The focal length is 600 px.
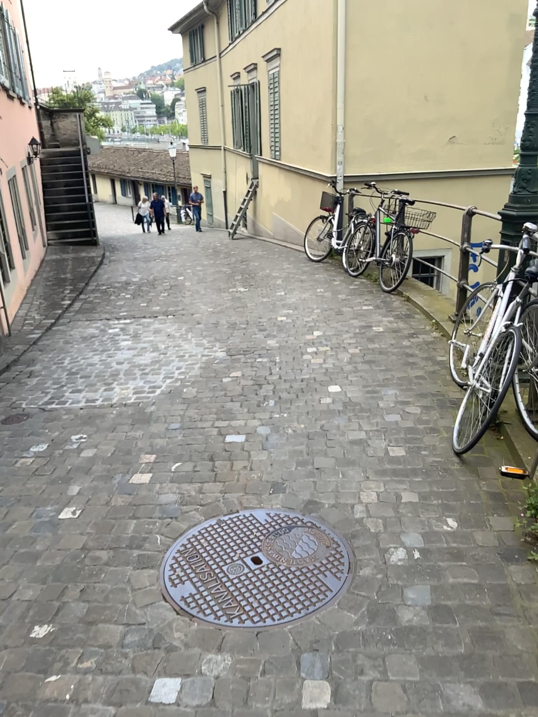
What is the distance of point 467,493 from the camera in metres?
2.59

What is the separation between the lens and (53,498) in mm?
2752

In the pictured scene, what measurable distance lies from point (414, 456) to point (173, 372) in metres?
2.09

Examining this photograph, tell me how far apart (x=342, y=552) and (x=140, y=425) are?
1.67 m

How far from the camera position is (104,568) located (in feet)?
7.31

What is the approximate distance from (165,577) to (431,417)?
1826mm

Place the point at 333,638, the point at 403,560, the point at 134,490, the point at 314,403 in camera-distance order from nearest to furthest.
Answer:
the point at 333,638 < the point at 403,560 < the point at 134,490 < the point at 314,403

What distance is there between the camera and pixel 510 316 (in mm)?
2941

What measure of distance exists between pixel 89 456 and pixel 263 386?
4.26 ft

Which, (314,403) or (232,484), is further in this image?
(314,403)

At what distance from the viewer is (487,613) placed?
1903mm

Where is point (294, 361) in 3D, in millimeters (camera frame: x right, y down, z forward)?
(198, 80, 4484)

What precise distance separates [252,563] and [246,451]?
3.10 feet

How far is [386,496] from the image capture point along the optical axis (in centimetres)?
261

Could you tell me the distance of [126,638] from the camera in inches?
74.1

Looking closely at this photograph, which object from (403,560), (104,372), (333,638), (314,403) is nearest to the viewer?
(333,638)

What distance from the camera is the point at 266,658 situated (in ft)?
5.83

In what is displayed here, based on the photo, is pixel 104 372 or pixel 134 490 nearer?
pixel 134 490

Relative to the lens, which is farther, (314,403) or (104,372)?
(104,372)

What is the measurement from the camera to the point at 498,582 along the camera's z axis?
203cm

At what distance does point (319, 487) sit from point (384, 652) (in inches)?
39.5

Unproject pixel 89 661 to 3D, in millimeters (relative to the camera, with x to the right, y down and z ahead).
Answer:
(-536, 934, 1798)

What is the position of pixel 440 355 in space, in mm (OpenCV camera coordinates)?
(1258, 37, 4371)
